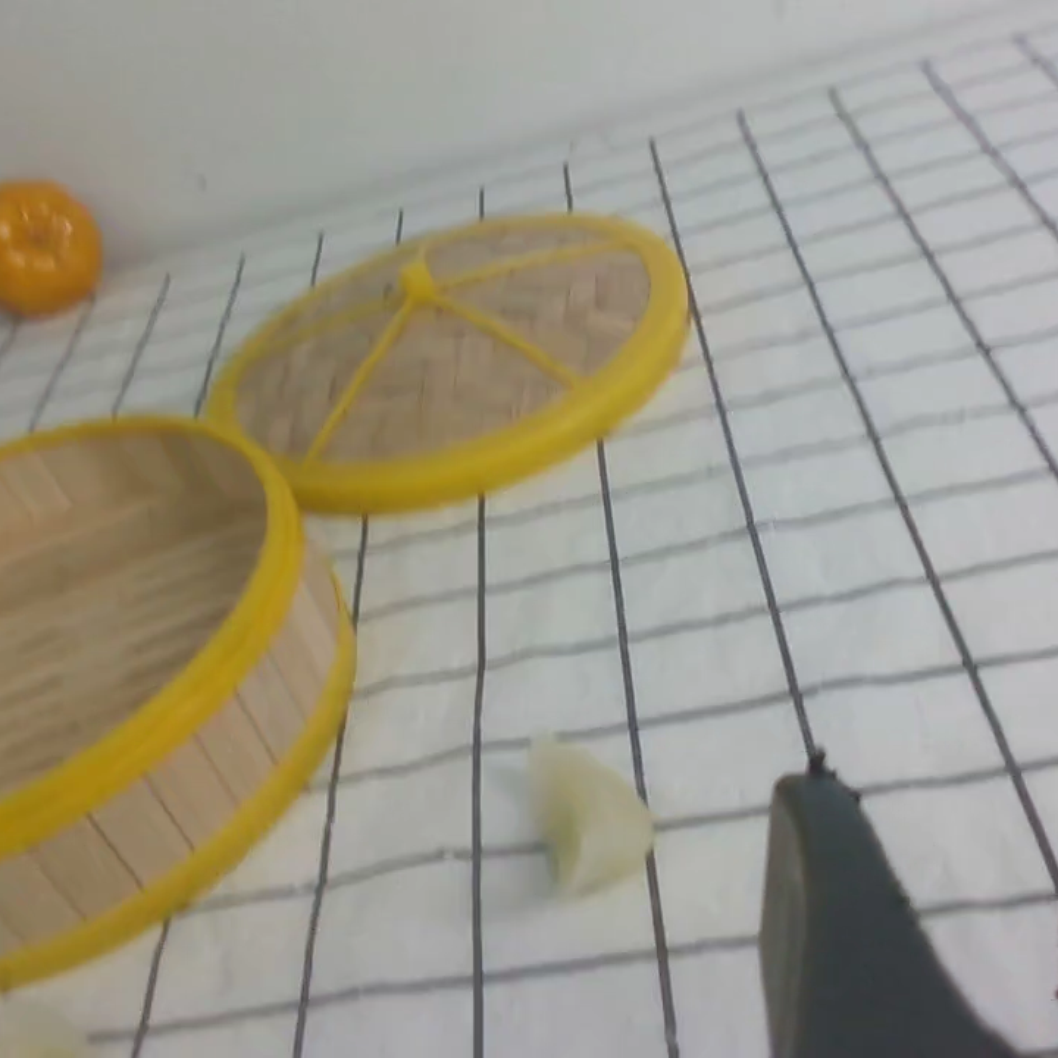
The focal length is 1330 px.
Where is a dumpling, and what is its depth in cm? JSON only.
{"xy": [588, 810], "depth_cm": 34.5}
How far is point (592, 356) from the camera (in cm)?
52.8
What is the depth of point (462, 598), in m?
0.470
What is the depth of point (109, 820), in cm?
37.1
